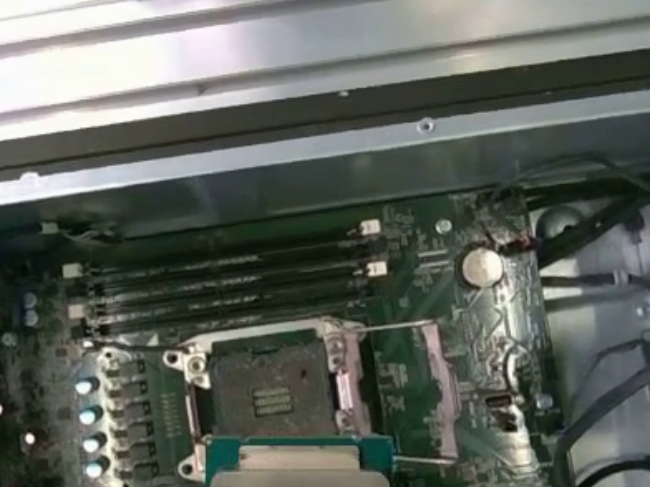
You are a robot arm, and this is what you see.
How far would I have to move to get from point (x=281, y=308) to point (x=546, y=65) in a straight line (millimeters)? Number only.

178

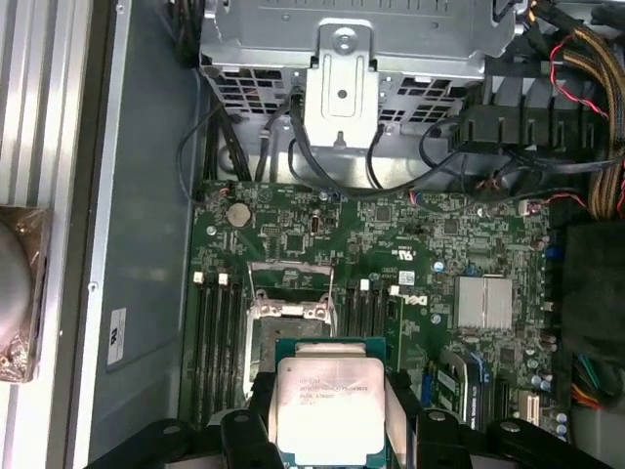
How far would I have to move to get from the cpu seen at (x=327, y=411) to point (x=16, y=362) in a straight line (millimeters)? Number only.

332

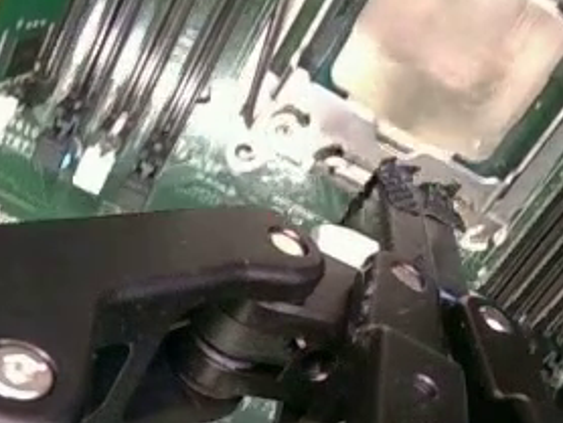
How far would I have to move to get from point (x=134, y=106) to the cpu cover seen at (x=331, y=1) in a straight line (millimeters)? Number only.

52

